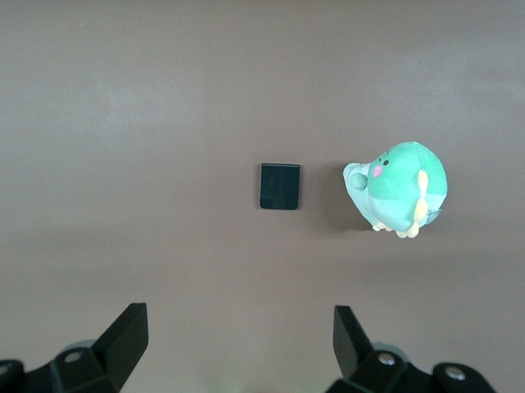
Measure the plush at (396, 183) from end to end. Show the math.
Real size ≈ 12.1 cm
Endpoints: (384, 152), (417, 234)
Size in pixels = sqrt((417 - 384)^2 + (234 - 152)^2) = 88 px
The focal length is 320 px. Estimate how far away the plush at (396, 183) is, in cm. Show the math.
Distance = focal length * real size / size in pixels = 320 * 12.1 / 88 = 44.0 cm
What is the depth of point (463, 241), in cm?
60.6
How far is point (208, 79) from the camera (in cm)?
57.2
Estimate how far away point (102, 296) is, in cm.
64.0
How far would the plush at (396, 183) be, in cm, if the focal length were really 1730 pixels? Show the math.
Distance = focal length * real size / size in pixels = 1730 * 12.1 / 88 = 237.9 cm
